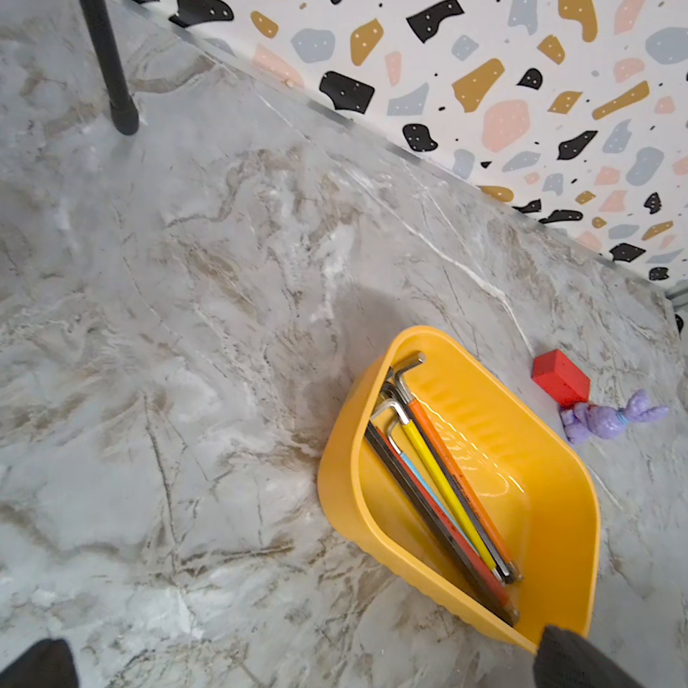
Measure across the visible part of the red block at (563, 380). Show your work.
Real size ≈ 6.4 cm
Edges: (538, 356), (584, 401)
Size in pixels = √((584 − 538)² + (401 − 356)²) = 64 px
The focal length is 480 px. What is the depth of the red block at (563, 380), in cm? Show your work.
Depth = focal length × real size ÷ size in pixels = 480 × 6.4 ÷ 64 = 48.0 cm
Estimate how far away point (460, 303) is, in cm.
49.1
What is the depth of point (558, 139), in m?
0.52
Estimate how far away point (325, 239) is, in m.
0.42
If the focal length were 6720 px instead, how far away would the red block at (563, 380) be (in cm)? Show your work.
Depth = focal length × real size ÷ size in pixels = 6720 × 6.4 ÷ 64 = 672.0 cm
